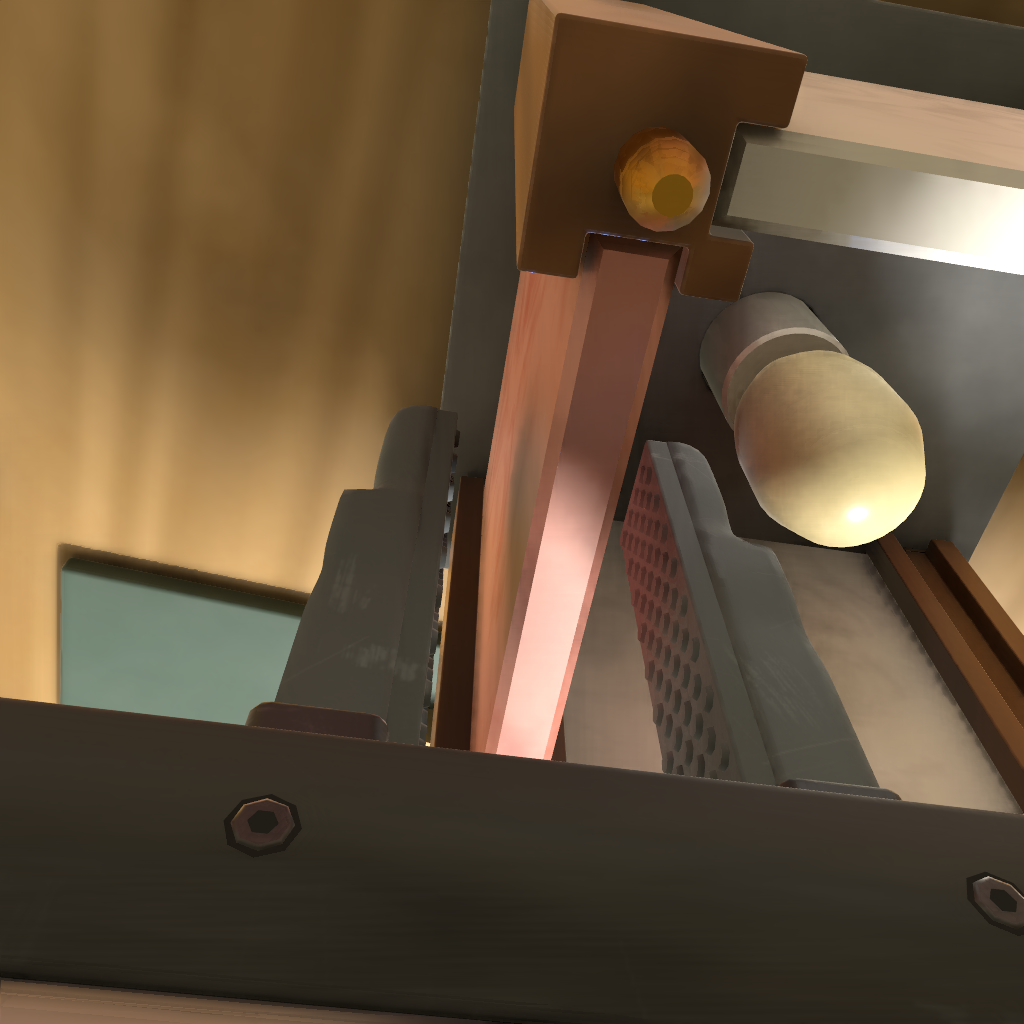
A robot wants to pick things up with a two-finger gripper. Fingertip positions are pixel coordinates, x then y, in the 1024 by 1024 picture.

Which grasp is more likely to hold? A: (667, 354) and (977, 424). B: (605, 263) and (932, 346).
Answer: A

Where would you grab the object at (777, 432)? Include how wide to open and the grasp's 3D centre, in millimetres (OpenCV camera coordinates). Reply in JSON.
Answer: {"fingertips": [[695, 492], [937, 345]], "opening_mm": 55, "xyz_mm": [61, -18, 185]}

